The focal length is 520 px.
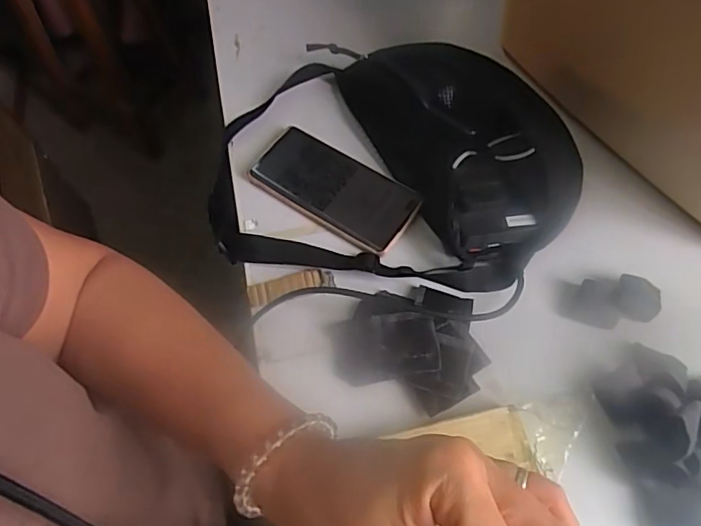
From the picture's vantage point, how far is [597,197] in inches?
19.59

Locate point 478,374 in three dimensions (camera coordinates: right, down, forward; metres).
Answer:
(0.103, 0.089, 0.420)

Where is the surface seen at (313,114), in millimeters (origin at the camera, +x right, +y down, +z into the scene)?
(-40, -159, 560)

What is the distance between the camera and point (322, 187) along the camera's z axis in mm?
506

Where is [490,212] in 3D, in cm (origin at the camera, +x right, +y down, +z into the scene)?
(12.3, -4.5, 45.9)

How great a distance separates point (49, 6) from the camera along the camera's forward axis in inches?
61.27

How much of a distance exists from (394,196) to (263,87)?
21.7cm

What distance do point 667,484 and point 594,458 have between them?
53 millimetres

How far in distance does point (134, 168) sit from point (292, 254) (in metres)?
1.29

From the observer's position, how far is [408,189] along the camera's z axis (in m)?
0.50

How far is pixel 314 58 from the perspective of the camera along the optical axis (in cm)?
57.9

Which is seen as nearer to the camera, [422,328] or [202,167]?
[422,328]

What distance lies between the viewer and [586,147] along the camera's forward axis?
515 mm

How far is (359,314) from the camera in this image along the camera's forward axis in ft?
1.45

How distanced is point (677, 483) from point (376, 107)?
418mm

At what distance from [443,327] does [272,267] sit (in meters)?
0.16

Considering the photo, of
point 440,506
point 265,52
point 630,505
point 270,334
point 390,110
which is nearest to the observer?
point 440,506

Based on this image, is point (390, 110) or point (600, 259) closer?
point (600, 259)

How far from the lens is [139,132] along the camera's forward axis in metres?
1.58

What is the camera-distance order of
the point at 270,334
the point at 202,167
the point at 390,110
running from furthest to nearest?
1. the point at 202,167
2. the point at 390,110
3. the point at 270,334

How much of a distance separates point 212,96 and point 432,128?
1.21m

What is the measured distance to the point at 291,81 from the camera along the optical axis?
0.59 metres

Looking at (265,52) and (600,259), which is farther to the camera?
(265,52)
